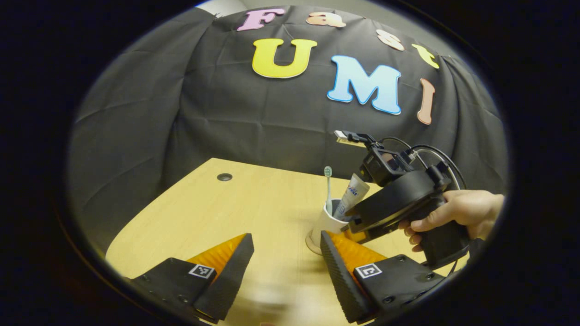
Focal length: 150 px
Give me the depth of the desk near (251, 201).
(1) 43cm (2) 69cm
(1)
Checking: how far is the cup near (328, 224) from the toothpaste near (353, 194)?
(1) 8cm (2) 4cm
(1)
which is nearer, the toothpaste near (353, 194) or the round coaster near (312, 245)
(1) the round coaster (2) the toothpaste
(2)
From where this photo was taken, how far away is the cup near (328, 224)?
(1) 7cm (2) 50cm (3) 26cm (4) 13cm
(3)
